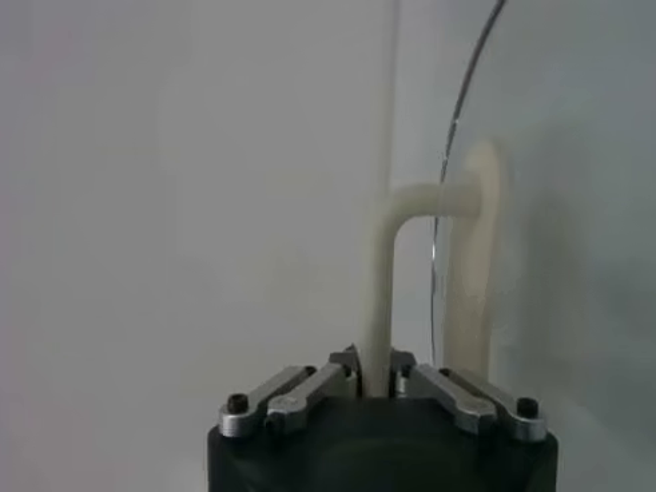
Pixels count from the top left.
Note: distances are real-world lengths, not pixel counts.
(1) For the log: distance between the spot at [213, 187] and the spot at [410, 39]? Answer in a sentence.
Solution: The actual distance between the spot at [213, 187] and the spot at [410, 39] is close to 0.265 m.
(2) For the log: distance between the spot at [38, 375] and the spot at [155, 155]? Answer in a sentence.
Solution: The actual distance between the spot at [38, 375] and the spot at [155, 155] is close to 0.321 m.
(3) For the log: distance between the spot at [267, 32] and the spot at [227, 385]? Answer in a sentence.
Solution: The actual distance between the spot at [267, 32] and the spot at [227, 385] is close to 0.427 m.
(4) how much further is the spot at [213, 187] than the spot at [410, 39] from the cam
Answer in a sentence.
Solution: The difference in camera distance, the spot at [213, 187] minus the spot at [410, 39], is 0.083 m.
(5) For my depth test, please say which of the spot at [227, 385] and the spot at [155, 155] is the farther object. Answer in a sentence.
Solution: In this photo, of the spot at [227, 385] and the spot at [155, 155], the more distant one is the spot at [227, 385].
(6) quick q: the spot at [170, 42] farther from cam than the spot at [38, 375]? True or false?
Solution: false
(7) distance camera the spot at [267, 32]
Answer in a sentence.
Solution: Relative to the camera, the spot at [267, 32] sits at a depth of 0.465 m.
